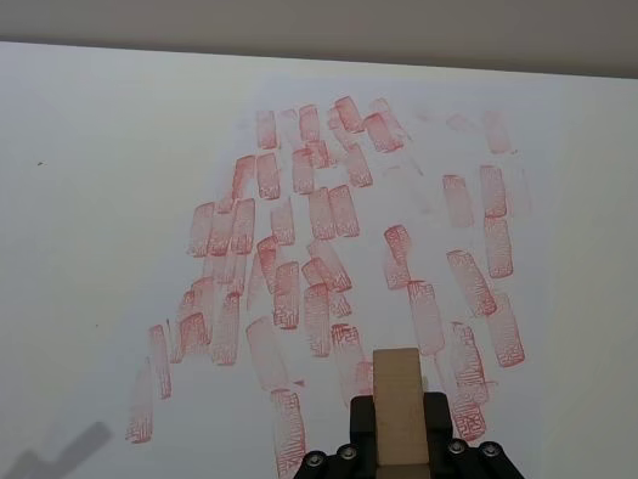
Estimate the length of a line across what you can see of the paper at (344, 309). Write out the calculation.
Real size ≈ 20.8 cm
Edge pixels: (136, 298), (545, 321)
Size in pixels = √((545 − 136)² + (321 − 298)²) = 410 px
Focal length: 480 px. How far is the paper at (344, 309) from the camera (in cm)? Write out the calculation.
Distance from the camera = focal length × real size ÷ size in pixels = 480 × 20.8 ÷ 410 = 24.4 cm
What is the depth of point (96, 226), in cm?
28.3
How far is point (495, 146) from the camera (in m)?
0.288
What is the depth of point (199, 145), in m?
0.315
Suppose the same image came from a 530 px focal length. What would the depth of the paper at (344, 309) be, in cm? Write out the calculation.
Distance from the camera = focal length × real size ÷ size in pixels = 530 × 20.8 ÷ 410 = 26.9 cm
